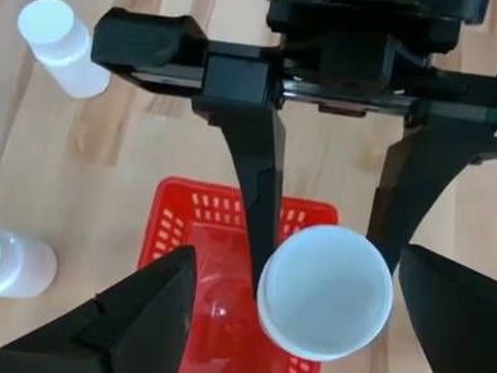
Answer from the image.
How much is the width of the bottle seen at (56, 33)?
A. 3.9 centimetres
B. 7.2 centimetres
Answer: A
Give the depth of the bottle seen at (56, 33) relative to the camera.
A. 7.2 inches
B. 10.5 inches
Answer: B
